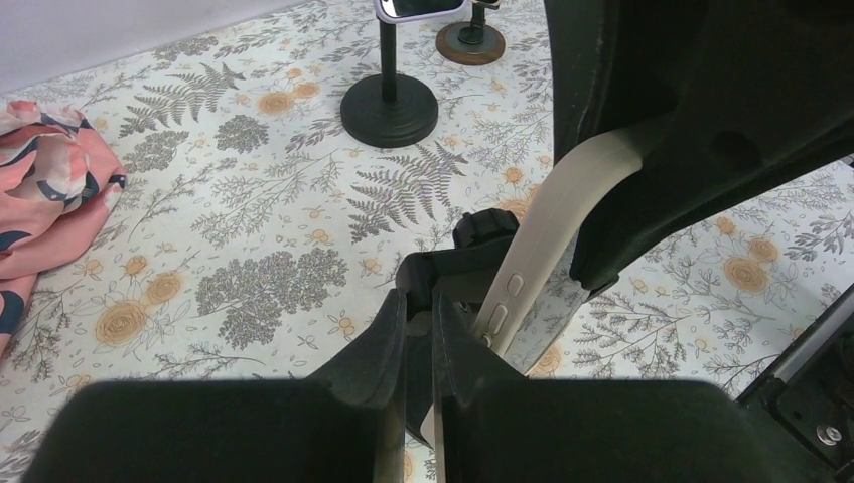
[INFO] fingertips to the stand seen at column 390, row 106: 38.3 cm
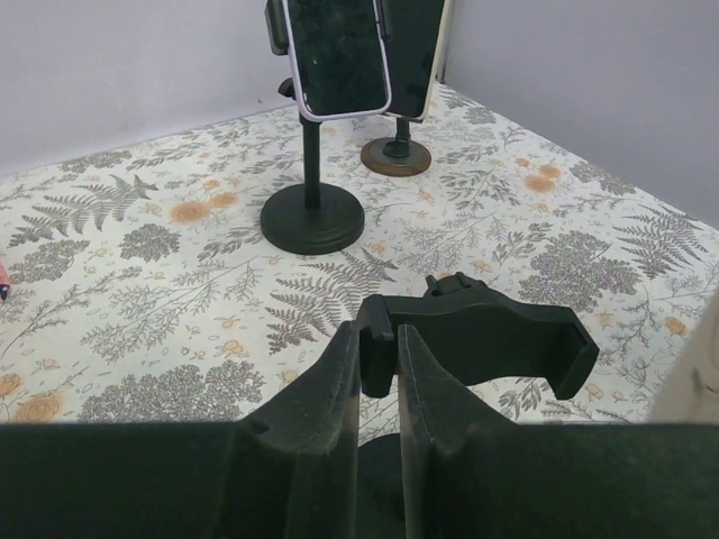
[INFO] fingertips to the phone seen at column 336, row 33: 29.7 cm
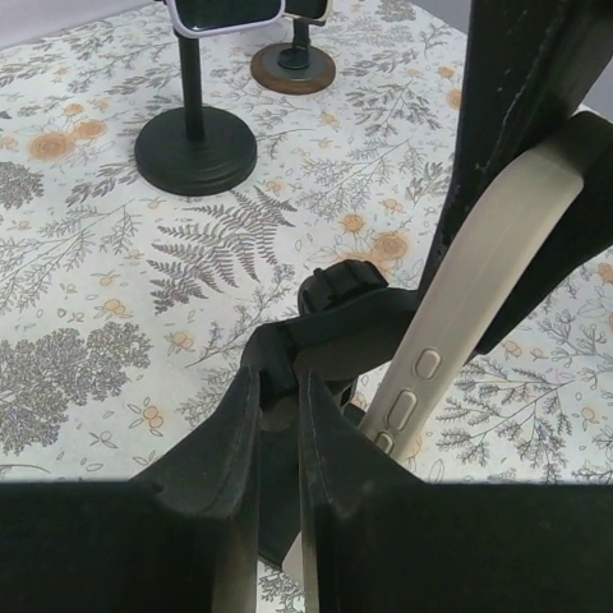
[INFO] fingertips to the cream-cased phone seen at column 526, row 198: 8.2 cm
